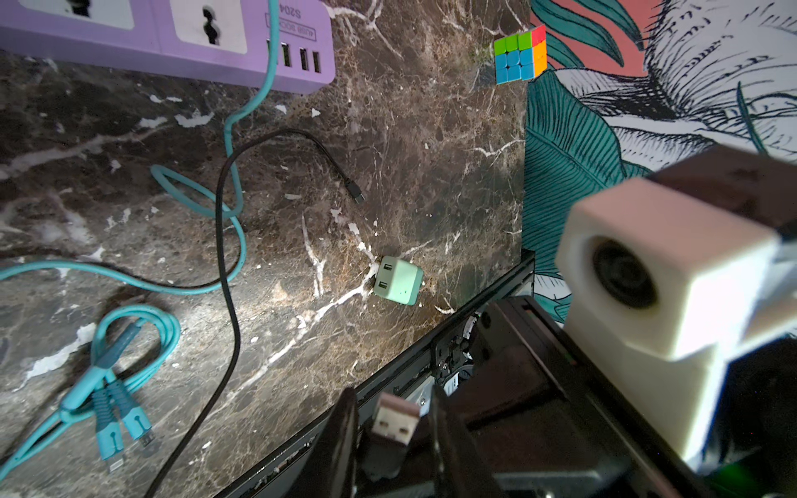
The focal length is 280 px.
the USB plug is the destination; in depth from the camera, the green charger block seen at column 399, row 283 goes closer
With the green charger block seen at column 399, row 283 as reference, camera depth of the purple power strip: closer.
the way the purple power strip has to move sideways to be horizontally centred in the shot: right.
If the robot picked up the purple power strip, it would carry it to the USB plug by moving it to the right in the frame.
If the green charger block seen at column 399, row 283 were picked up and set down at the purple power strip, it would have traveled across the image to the left.
